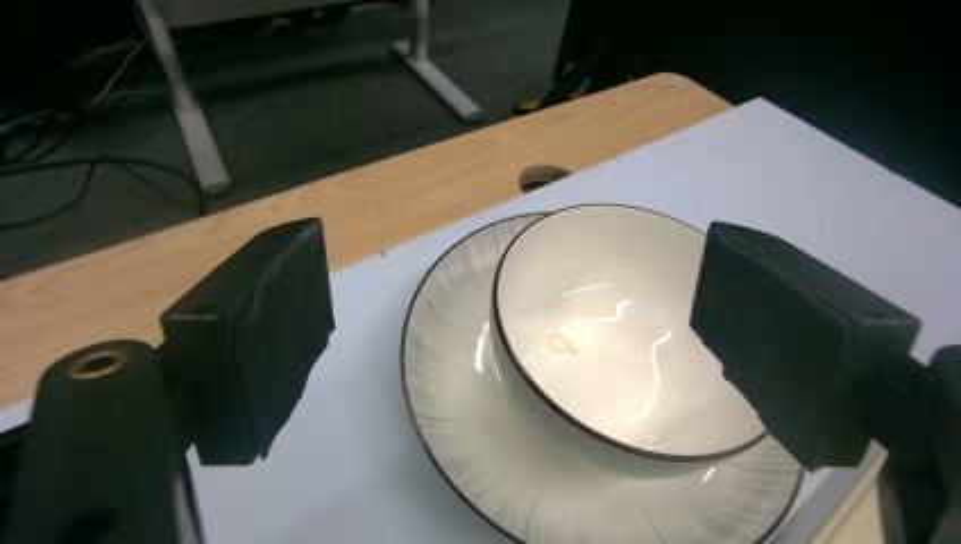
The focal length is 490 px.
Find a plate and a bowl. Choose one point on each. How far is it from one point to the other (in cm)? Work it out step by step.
Plate: at (549, 499), depth ≈ 20.1 cm
Bowl: at (622, 268), depth ≈ 22.7 cm
Difference across the image ≈ 10.2 cm
Depth difference = 22.7 - 20.1 = 2.6 cm
Distance = sqrt(difference across the image^2 + depth difference^2) = sqrt(10.2^2 + 2.6^2) = 10.5 cm
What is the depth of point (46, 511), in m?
0.05
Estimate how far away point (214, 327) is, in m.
0.07
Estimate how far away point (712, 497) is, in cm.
20.5
